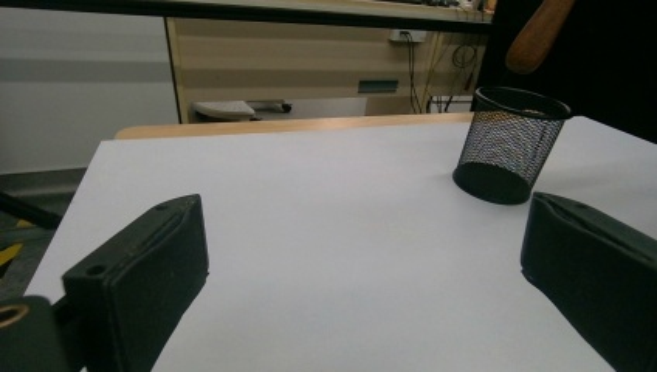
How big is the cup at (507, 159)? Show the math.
True span ≈ 12.5 cm
Endpoints: (496, 201), (526, 91)
Span in pixels = √((526 - 496)² + (201 - 91)²) = 114 px
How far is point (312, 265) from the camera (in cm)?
24.7
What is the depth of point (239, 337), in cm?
19.4
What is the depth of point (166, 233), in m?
0.073
